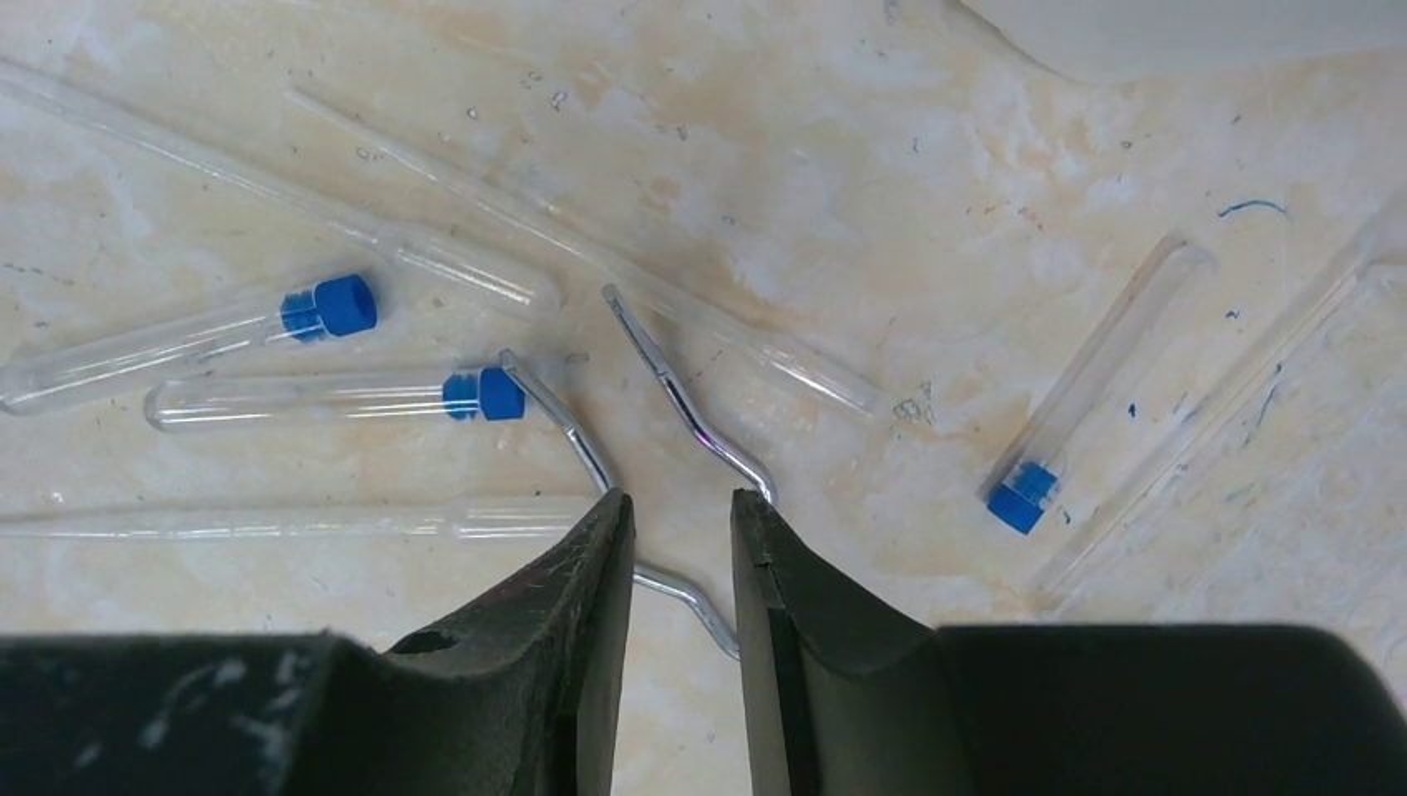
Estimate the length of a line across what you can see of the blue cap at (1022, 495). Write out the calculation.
Real span ≈ 1.7 cm
Edges: (1004, 519), (1044, 468)
Span in the image = √((1044 − 1004)² + (519 − 468)²) = 65 px
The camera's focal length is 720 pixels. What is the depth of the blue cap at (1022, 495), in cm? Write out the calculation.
Depth = focal length × real span / span in the image = 720 × 1.7 / 65 = 18.8 cm
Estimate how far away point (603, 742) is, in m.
0.103
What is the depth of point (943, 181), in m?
0.172
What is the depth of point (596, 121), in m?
0.161
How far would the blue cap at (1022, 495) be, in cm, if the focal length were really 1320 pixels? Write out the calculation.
Depth = focal length × real span / span in the image = 1320 × 1.7 / 65 = 34.5 cm
